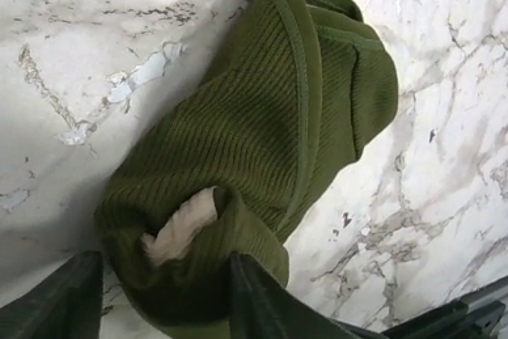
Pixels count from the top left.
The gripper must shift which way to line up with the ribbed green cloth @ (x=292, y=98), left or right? right
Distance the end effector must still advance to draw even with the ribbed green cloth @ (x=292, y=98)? 42 millimeters
